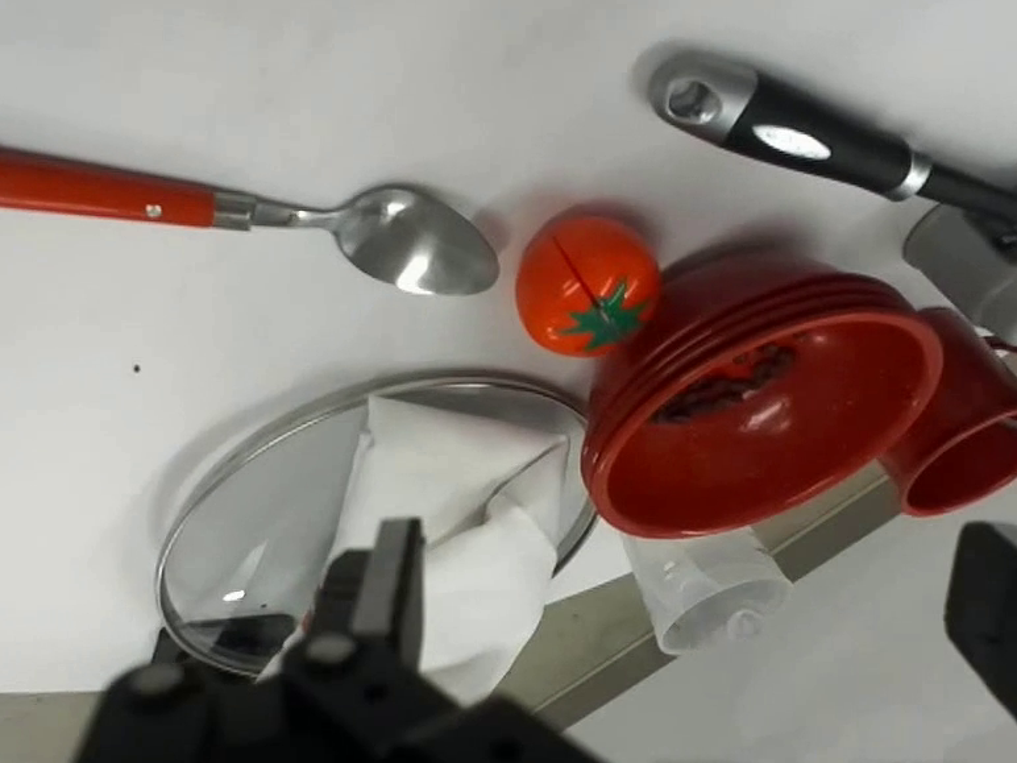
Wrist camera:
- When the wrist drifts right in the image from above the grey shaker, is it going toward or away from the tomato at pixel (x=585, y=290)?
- away from
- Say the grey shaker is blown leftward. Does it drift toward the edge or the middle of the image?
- the middle
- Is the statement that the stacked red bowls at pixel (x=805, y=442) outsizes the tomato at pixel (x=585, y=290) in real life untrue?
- no
